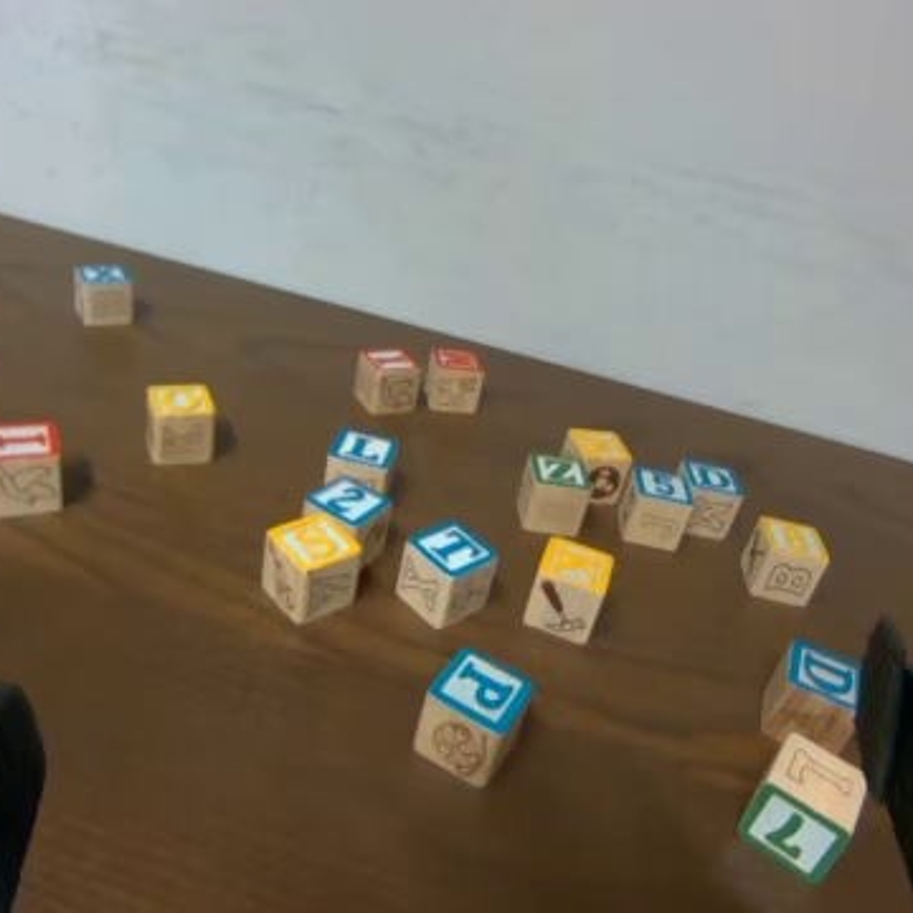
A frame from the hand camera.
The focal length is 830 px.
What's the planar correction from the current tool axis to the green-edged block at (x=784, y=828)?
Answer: Move the gripper 11.9 centimeters right and 16.6 centimeters down.
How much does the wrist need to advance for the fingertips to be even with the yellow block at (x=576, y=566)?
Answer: That'd be 23.7 centimeters.
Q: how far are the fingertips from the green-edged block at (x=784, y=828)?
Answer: 24.4 centimeters.
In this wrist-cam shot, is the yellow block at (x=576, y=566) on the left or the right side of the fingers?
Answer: Right, no doubt.
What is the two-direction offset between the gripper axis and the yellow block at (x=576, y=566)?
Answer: The sideways and vertical offset from the gripper's axis to the yellow block at (x=576, y=566) is 5.8 centimeters right and 12.4 centimeters down.
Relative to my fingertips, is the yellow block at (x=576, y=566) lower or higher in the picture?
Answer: In the picture, the yellow block at (x=576, y=566) appears higher than the fingertips.
